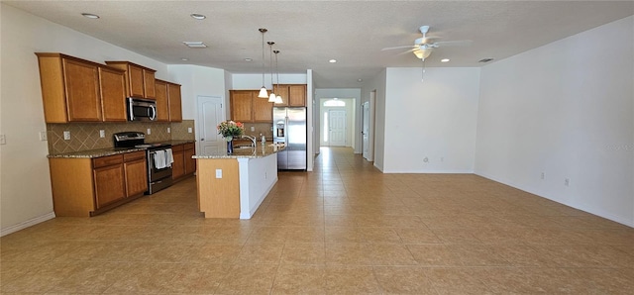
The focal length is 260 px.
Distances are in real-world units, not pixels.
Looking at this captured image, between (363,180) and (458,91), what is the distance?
3.28 m

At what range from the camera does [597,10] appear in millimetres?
3023

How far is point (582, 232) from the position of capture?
119 inches

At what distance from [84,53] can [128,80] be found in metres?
0.63

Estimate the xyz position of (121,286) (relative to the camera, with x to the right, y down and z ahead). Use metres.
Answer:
(-1.54, 1.10, 2.03)

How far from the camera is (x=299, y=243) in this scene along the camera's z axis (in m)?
2.76

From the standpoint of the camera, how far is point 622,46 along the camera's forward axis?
3.33 metres

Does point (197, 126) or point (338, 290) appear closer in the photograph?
point (338, 290)

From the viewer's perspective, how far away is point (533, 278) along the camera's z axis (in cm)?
214

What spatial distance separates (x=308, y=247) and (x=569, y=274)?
7.44 feet

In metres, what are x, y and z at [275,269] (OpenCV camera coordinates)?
(-0.36, 1.07, 2.27)

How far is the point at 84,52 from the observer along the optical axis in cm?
394

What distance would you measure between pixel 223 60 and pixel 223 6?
9.19 ft

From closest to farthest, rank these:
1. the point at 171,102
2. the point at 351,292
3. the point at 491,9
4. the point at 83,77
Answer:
the point at 351,292
the point at 491,9
the point at 83,77
the point at 171,102

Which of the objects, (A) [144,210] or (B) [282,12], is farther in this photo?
(A) [144,210]

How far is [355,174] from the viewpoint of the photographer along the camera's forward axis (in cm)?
632

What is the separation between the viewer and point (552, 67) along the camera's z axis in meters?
4.31

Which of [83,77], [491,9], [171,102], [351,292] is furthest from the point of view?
[171,102]

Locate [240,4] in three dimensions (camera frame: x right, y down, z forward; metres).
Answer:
(-0.85, -1.59, 2.86)

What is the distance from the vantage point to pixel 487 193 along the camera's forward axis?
4648 millimetres

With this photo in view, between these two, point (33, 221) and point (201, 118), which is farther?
point (201, 118)

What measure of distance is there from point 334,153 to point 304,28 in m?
7.36

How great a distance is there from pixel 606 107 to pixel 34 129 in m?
7.50
